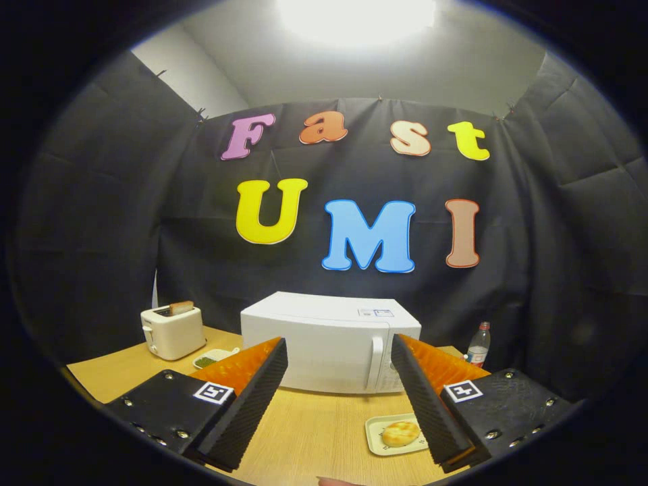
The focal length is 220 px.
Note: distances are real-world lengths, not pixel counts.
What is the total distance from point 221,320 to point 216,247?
0.364 meters

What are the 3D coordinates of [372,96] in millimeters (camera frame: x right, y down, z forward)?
(254, -972, 984)

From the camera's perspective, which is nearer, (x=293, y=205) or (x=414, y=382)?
(x=414, y=382)

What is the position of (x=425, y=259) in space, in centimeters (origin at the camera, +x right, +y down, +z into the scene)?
(36.5, 6.6, 73.7)

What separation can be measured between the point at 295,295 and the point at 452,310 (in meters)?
0.573

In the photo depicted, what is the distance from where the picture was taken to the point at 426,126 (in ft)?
2.736

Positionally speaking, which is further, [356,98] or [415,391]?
[356,98]

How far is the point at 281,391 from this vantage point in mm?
424

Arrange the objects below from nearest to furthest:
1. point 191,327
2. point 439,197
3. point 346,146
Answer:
point 191,327 → point 439,197 → point 346,146

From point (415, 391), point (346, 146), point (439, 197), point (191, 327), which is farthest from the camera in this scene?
point (346, 146)

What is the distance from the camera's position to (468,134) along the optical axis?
0.781 m

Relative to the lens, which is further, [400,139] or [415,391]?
[400,139]

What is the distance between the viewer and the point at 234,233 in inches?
34.42

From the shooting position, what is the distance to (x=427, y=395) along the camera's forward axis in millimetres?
65

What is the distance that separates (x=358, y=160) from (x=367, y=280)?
555 mm

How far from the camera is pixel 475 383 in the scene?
0.191 feet

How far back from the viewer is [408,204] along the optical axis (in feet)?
2.568

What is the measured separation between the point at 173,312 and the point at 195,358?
181 millimetres

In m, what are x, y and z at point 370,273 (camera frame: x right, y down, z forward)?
(0.164, 0.122, 0.768)

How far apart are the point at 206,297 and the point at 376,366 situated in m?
0.782

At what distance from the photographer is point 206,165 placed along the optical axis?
0.967 meters

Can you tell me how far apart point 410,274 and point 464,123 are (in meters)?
0.927

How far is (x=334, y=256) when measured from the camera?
0.800 meters
